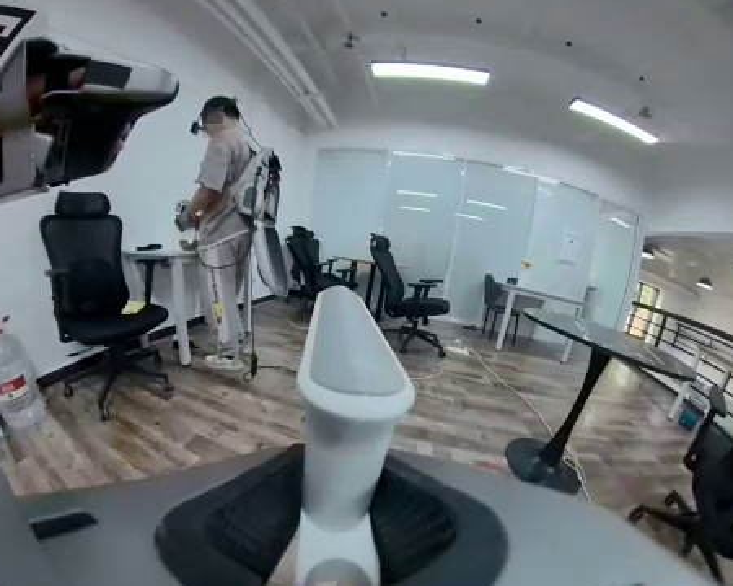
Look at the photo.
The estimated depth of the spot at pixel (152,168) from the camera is 1.33 m.
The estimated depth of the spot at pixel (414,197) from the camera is 3.42 m.
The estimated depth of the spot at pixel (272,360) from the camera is 1.60 m.
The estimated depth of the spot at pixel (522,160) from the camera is 3.10 m.
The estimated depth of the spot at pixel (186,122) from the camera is 1.52 m.
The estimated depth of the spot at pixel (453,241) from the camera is 3.42 m.
